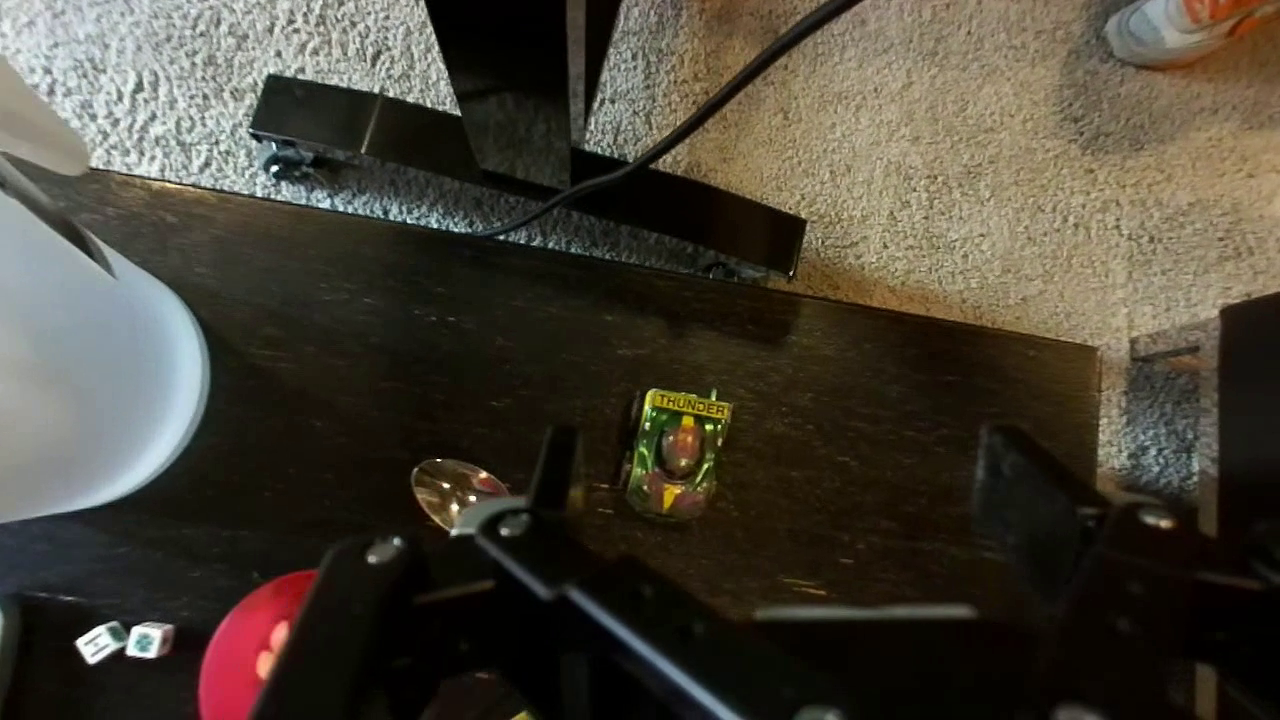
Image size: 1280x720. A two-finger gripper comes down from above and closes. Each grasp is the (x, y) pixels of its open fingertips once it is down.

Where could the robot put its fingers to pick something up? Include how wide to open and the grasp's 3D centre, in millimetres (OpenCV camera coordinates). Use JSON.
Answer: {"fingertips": [[617, 445], [734, 475]], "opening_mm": 79, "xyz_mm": [21, 62, 475]}

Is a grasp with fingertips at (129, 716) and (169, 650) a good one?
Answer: No

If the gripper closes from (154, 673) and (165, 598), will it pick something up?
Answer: Yes

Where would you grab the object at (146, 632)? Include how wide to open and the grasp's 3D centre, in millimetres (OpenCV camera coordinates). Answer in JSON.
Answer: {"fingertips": [[124, 631], [192, 639]], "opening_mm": 40, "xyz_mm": [-290, 162, 439]}

